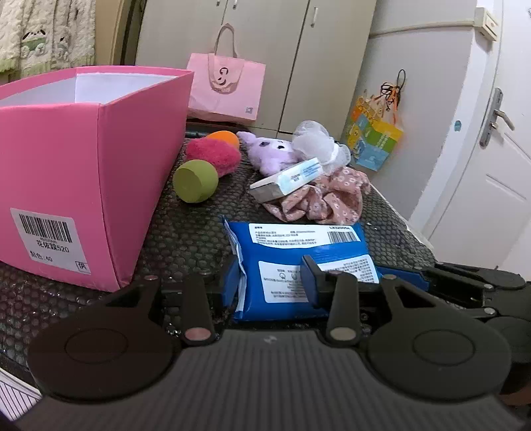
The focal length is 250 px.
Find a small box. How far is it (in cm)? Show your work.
Location: (289, 177)
Edge pixels: (282, 171), (291, 193)
Size in pixels = √((291 - 282)² + (193 - 171)²) = 24 px
Physical size ≈ 2.3 cm
Distance = focal length · physical size / size in pixels = 250 · 2.3 / 24 = 24.0 cm
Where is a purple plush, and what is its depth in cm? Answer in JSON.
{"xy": [269, 154], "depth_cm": 30.1}
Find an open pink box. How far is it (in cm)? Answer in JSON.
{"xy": [83, 186], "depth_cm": 8.2}
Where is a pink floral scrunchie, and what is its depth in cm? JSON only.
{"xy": [325, 201], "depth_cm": 23.6}
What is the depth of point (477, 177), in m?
0.646
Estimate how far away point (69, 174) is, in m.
0.078
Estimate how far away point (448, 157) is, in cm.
61.1
